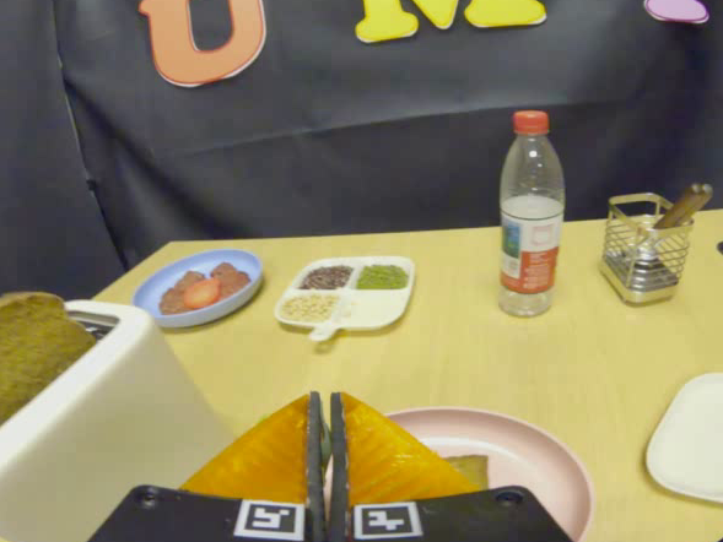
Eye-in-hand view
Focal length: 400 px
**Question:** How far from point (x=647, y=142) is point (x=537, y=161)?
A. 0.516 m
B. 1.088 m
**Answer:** A.

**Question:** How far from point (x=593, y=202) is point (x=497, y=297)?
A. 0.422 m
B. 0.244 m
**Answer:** A.

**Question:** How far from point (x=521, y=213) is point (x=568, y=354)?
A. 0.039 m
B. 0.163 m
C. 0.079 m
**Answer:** B.

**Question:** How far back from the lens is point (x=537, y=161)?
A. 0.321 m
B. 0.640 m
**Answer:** A.

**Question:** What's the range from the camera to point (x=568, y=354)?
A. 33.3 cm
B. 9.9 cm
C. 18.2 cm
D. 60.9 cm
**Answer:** A.

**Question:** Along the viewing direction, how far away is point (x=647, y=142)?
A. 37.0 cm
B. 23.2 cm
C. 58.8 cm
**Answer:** C.

